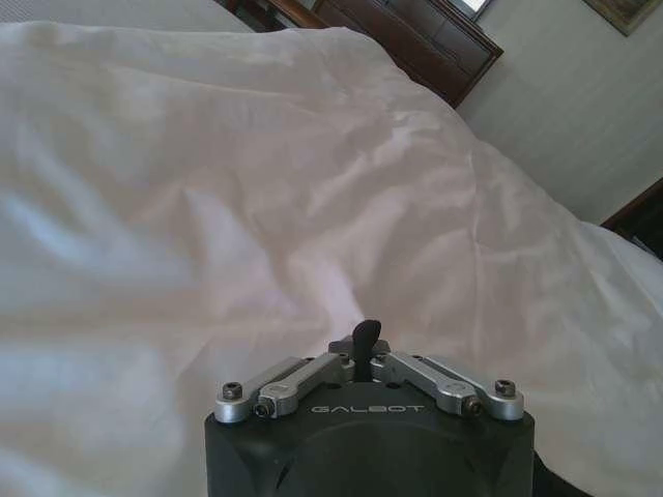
Question: Where along the depth axis is the spot at x=246, y=124, counting from the camera? In m, please. Return JSON.
Answer: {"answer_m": 0.414}

Question: Along the viewing direction, how far away is the spot at x=178, y=228? In m, please. Return JSON.
Answer: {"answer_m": 0.273}

Question: Next, the distance between the spot at x=350, y=315 and the spot at x=39, y=253. In m, please. Return JSON.
Answer: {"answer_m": 0.182}

Question: Estimate depth: the spot at x=466, y=204. In m, please. Return JSON.
Answer: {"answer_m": 0.659}

Question: Does the spot at x=60, y=26 sit beyond the 0.2 m mark from the camera? Return JSON.
Answer: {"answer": true}

Question: Out of the spot at x=39, y=253 and the spot at x=350, y=315, which one is the farther away? Return JSON.
Answer: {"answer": "spot at x=350, y=315"}

Question: How far is the spot at x=644, y=74 from me, looking through this camera? In m, please. Return JSON.
Answer: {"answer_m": 2.637}

